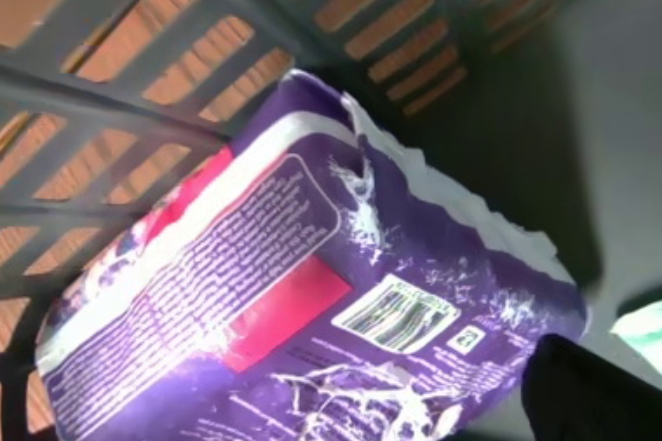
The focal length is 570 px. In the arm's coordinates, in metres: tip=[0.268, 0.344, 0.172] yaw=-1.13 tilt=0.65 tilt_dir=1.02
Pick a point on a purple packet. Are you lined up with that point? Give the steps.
Purple packet: pixel (286, 304)
Spot straight below the gripper: (320, 320)
Offset right in the image ≈ -0.009 m
Offset up in the image ≈ 0.003 m
Image right, in the arm's axes = (cos(yaw), sin(yaw)) = (cos(-1.13), sin(-1.13)) = (0.427, -0.904)
Image up, in the arm's axes = (-sin(yaw), cos(yaw)) = (0.904, 0.427)
Move = offset right × image right + offset up × image up = -0.009 × (0.427, -0.904) + 0.003 × (0.904, 0.427) = (-0.001, 0.009) m
Target = tip + move = (0.268, 0.344) + (-0.001, 0.009) = (0.267, 0.353) m
Distance to move = √((-0.001)² + 0.009²) = 0.009 m
Lined up (within 0.02 m)? 0.009 < 0.02, so yes
